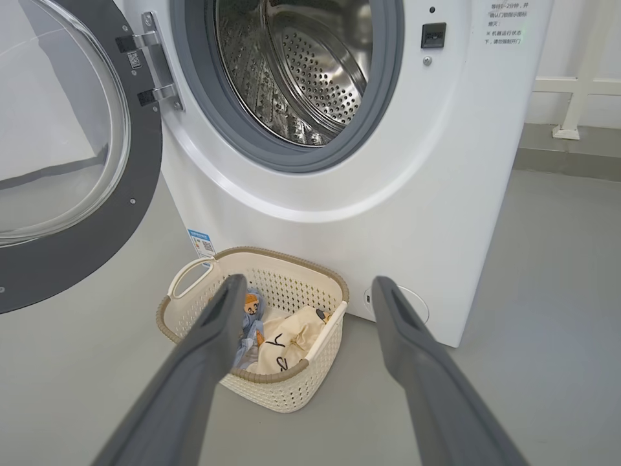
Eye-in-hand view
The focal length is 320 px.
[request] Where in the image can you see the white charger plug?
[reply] not visible
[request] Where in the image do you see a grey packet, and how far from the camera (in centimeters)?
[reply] grey packet not visible
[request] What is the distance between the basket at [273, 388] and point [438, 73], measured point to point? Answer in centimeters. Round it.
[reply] about 39 cm
